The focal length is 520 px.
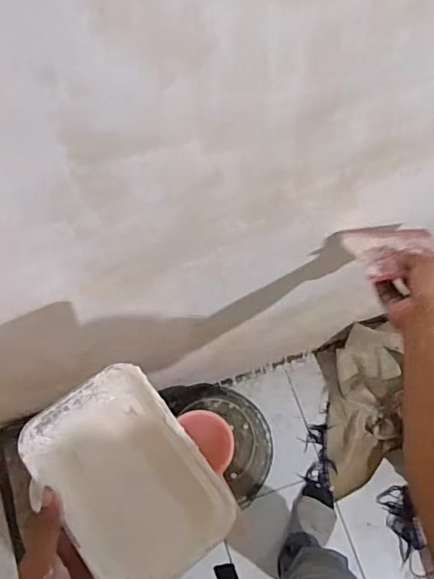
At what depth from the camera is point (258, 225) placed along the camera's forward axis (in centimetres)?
62.7

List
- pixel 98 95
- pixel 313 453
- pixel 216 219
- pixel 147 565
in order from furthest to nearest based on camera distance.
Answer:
1. pixel 313 453
2. pixel 216 219
3. pixel 147 565
4. pixel 98 95

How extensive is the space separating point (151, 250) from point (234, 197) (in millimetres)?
118

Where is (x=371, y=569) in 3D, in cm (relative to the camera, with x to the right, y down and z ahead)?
(36.4, 66.0, 120.1)

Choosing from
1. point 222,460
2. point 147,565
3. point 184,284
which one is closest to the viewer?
point 147,565

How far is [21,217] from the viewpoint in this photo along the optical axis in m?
0.473

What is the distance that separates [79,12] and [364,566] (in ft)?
4.225

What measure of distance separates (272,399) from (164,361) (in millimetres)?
462

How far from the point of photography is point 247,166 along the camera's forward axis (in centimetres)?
51.1

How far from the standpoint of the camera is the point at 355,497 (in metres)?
1.252

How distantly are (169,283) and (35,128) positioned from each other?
0.343 m

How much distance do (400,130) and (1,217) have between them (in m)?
0.391

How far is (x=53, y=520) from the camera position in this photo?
15.55 inches

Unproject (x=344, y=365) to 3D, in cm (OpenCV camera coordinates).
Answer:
(31.1, 18.6, 125.6)

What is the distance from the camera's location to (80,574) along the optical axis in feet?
1.305

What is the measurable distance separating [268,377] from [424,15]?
108.2cm

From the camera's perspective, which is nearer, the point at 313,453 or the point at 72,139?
the point at 72,139

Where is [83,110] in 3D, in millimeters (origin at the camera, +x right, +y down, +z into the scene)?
(-95, -127, 381)

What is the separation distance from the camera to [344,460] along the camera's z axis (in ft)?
4.237

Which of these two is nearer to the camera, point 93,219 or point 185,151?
point 185,151

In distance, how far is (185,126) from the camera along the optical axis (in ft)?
1.397

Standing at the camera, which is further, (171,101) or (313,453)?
(313,453)

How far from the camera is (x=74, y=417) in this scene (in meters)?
0.464
